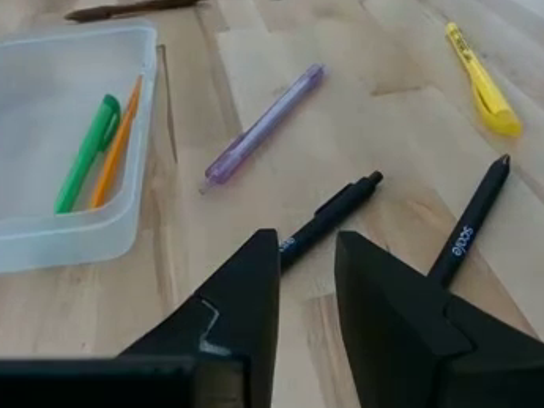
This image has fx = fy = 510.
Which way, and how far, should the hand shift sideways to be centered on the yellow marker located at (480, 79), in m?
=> right: 0.135 meters
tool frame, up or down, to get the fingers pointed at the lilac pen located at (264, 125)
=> down
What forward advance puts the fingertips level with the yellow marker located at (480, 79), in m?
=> 0.240 meters
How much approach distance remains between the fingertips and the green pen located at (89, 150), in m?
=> 0.209 meters
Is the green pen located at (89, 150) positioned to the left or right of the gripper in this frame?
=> left
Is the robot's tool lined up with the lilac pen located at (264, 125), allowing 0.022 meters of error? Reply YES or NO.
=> NO
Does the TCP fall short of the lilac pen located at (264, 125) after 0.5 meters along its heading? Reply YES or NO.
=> NO
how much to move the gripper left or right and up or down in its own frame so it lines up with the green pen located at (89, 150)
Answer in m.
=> left: 0.119 meters and down: 0.048 meters
